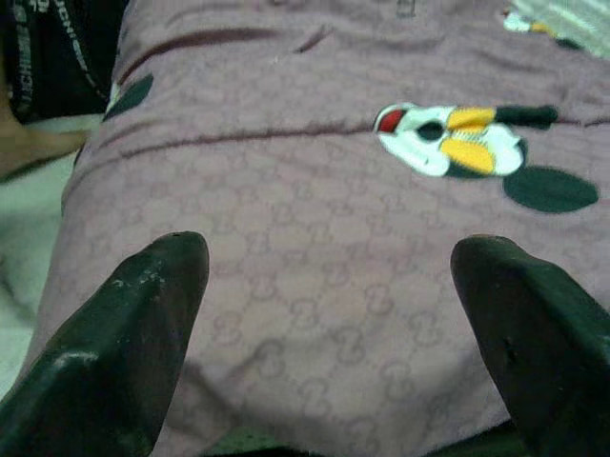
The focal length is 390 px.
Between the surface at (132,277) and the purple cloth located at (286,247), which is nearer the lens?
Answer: The surface at (132,277)
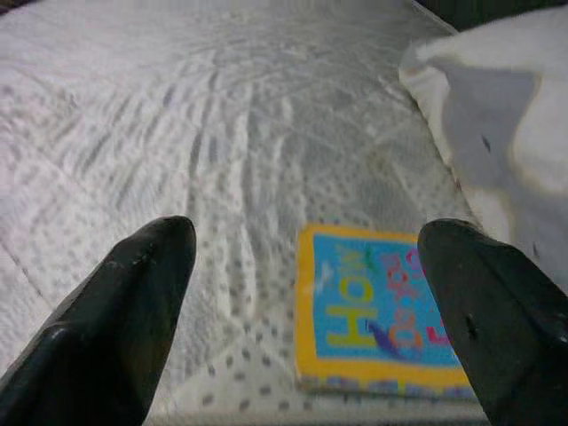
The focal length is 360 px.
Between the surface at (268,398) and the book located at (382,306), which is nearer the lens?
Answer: The surface at (268,398)
